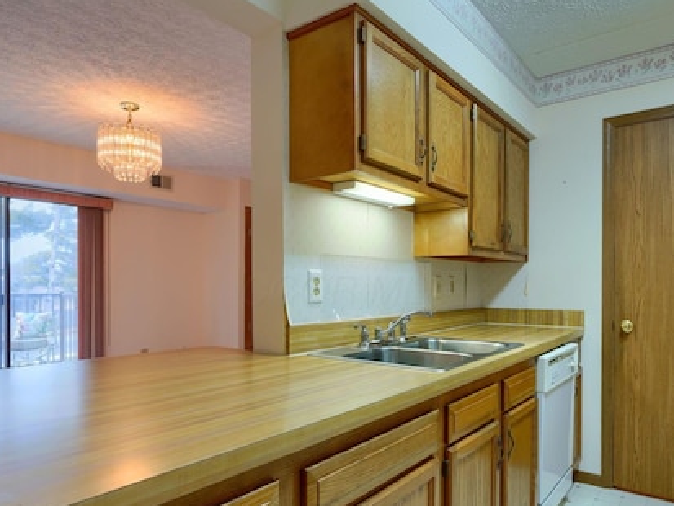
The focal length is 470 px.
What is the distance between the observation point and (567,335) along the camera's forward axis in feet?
7.47

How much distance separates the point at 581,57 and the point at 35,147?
399 centimetres

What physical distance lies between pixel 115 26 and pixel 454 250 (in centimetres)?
186

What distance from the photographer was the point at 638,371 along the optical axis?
241cm

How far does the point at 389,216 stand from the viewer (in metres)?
2.18

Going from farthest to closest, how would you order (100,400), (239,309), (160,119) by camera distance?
(239,309)
(160,119)
(100,400)

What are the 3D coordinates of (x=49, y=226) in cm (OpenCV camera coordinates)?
(-271, -24, 457)

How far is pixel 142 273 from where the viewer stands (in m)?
5.20

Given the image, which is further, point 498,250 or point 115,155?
point 115,155

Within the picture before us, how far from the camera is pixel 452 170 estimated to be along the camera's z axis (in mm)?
2036

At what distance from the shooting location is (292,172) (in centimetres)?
164

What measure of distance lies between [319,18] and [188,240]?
444 centimetres

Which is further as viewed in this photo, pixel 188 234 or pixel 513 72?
pixel 188 234

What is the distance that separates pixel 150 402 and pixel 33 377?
50 centimetres

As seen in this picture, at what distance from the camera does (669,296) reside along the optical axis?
2.35 metres

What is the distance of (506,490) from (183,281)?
4669 millimetres

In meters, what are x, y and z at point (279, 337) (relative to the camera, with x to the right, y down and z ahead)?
(-0.19, 0.29, 1.60)

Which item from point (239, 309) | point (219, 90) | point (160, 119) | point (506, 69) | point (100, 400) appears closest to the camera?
point (100, 400)

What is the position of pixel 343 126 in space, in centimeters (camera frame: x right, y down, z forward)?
(2, -39, 152)

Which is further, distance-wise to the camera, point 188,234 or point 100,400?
point 188,234

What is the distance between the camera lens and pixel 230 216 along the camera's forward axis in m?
5.54

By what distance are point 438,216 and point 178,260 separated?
4.00 metres

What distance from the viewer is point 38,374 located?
127cm
